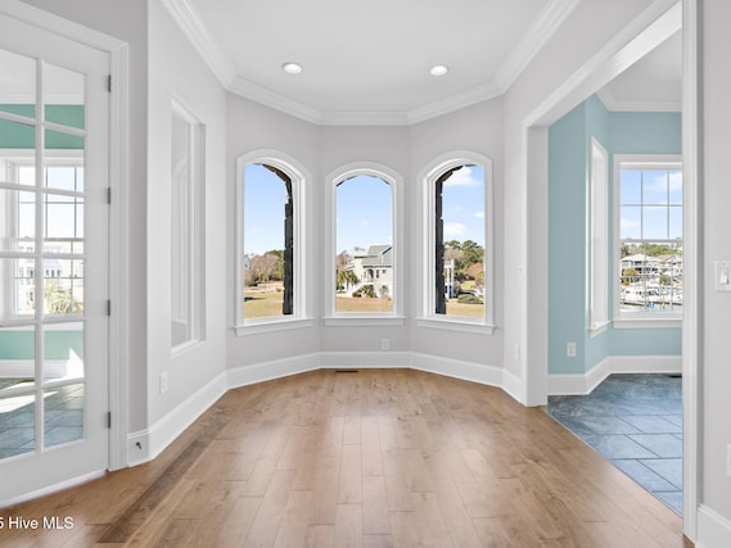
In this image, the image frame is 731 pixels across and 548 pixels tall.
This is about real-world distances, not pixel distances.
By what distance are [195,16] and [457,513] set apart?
3579 millimetres

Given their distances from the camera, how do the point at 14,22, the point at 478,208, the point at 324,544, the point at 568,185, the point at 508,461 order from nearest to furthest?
the point at 324,544, the point at 14,22, the point at 508,461, the point at 568,185, the point at 478,208

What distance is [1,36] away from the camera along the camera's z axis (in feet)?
7.30

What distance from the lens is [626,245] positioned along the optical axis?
5148 millimetres

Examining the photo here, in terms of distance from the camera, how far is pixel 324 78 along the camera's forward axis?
445 centimetres

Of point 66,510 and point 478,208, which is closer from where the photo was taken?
point 66,510

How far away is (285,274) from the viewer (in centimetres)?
519

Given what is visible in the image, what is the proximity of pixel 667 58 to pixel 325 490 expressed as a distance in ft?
14.4

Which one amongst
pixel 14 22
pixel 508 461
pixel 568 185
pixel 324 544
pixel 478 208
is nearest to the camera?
pixel 324 544

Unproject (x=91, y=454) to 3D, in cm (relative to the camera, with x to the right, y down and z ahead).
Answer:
(-151, 100, 256)

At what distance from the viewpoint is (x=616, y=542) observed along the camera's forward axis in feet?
6.39

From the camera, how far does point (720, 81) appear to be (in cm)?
181

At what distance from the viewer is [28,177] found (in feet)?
7.60

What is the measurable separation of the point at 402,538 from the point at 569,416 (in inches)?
86.5

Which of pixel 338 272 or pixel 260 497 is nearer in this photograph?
pixel 260 497

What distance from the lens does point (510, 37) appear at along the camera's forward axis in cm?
367

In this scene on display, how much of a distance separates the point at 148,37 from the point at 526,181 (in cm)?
295

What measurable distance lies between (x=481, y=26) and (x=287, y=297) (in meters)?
3.23

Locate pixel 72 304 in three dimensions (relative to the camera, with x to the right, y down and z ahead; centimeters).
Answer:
(-158, 17, 251)

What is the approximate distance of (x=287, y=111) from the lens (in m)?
4.94

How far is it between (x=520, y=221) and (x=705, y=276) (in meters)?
2.20

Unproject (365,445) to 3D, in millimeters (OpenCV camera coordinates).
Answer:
(0, 1114, 3008)
